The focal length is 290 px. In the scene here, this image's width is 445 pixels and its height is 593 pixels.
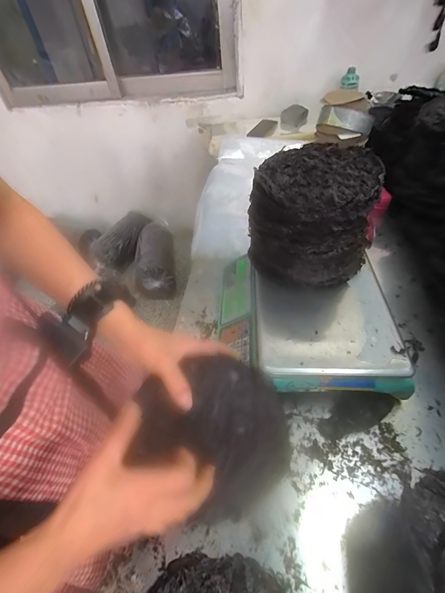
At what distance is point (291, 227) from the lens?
45.8cm

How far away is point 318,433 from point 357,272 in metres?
0.301

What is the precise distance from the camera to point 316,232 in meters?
0.451

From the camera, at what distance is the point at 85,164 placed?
163.0 cm

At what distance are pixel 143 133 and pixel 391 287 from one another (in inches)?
54.96

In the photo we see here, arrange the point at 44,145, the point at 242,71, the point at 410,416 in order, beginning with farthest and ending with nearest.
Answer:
the point at 44,145 → the point at 242,71 → the point at 410,416

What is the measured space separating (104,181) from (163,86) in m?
0.599

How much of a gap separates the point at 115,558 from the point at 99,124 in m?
1.731

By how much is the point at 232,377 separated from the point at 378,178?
0.366m

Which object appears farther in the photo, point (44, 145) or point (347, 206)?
point (44, 145)

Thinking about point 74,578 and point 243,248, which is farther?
point 243,248

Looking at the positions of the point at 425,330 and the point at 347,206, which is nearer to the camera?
the point at 347,206

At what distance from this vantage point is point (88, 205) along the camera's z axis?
1.754 m

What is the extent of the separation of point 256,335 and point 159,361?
240 millimetres

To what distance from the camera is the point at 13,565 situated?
0.714 ft

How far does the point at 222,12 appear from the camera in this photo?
3.742 ft

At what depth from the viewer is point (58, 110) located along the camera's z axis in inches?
57.20

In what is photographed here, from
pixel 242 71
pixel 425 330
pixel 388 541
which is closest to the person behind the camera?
pixel 388 541

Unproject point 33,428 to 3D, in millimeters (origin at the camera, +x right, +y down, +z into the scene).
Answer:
(-193, 135, 296)

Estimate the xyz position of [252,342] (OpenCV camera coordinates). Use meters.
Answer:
(0.053, 0.082, 0.518)

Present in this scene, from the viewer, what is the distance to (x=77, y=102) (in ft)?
4.678

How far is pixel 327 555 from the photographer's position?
0.382 m

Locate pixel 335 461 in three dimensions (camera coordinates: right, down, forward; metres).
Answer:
(0.176, 0.258, 0.455)
